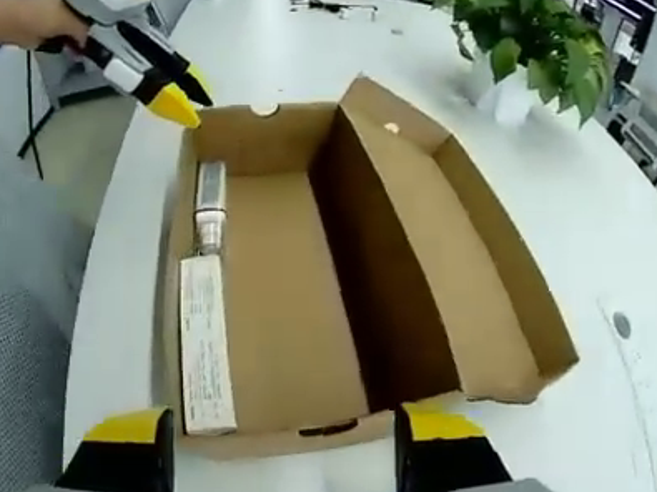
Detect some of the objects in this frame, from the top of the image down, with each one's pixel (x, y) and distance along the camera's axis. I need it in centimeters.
- open cardboard box: [370, 266]; 27.3 cm
- white rectangular box: [208, 403]; 17.5 cm

